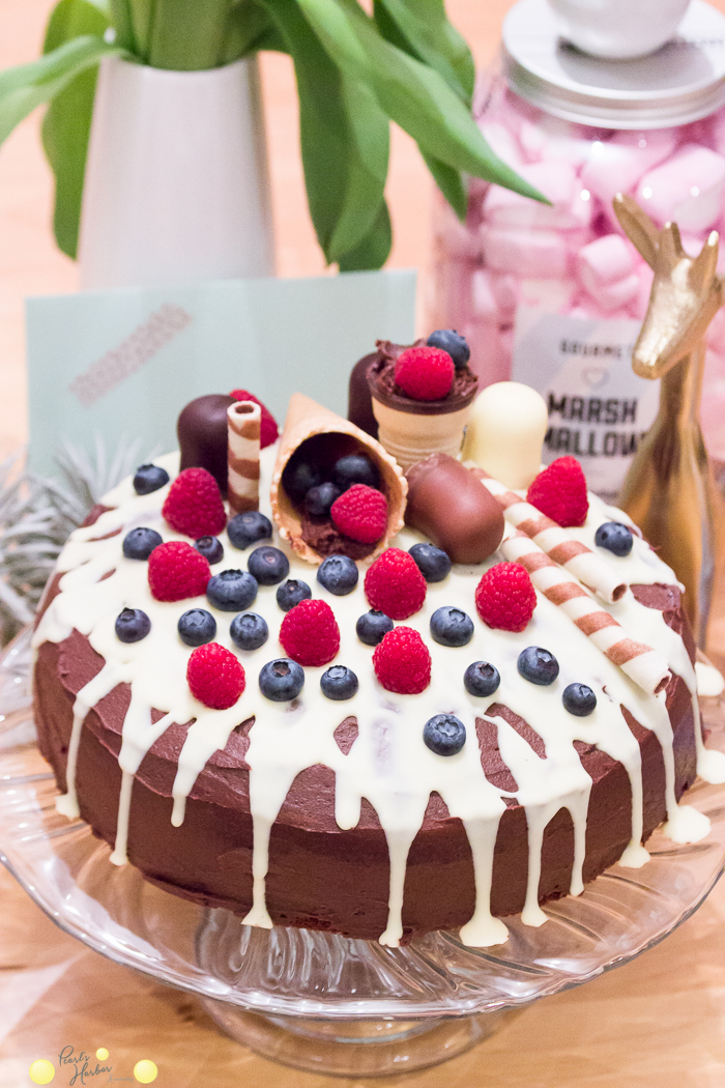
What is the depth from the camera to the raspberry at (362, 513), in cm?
106.1
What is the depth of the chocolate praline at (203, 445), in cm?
110.8
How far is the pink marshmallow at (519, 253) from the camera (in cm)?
120.7
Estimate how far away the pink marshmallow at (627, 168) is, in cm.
119.0
